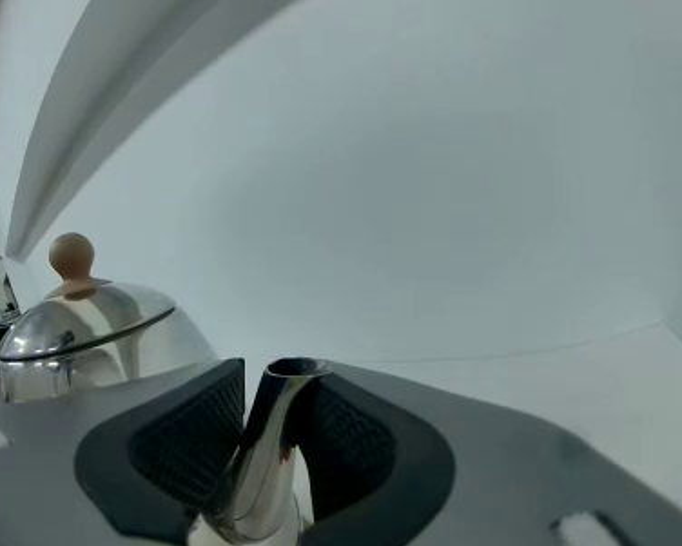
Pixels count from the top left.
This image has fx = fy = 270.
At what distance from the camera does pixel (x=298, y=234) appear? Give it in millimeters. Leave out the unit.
377

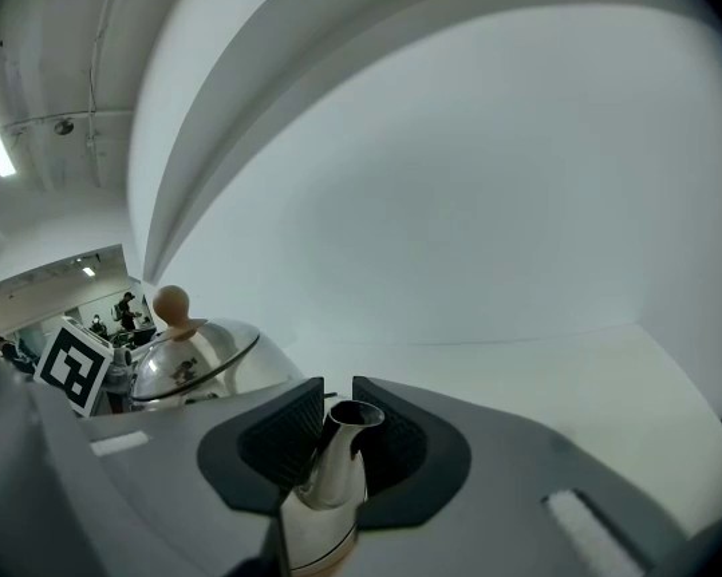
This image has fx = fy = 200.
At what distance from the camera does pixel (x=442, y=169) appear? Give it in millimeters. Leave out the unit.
277

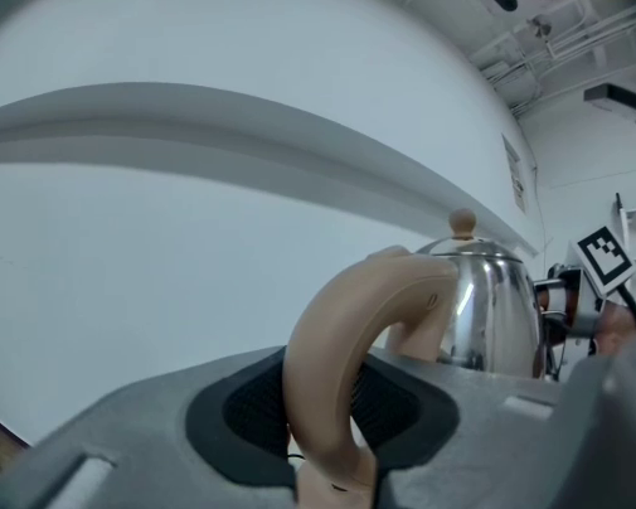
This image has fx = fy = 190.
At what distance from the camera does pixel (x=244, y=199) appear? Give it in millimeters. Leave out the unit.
473

